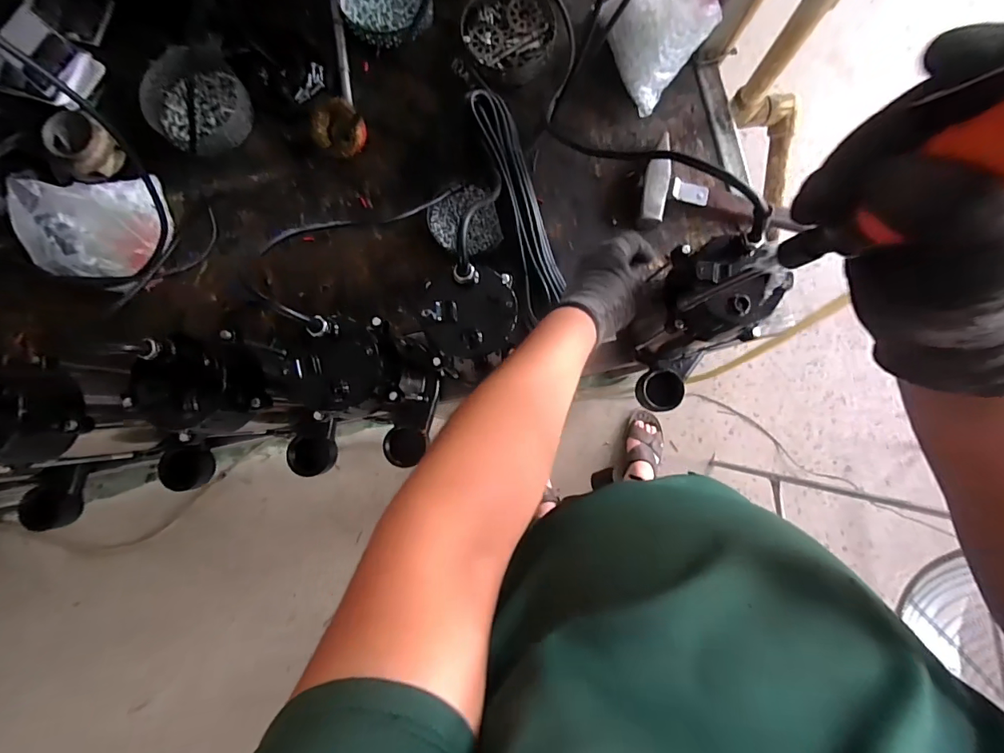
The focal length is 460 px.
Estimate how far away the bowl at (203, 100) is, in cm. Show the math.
Opposite edges: (139, 101), (251, 101)
Real span ≈ 15.9 cm
Span in pixels = 251 - 139 = 112 px
Depth = focal length * real span / span in pixels = 460 * 15.9 / 112 = 65.3 cm
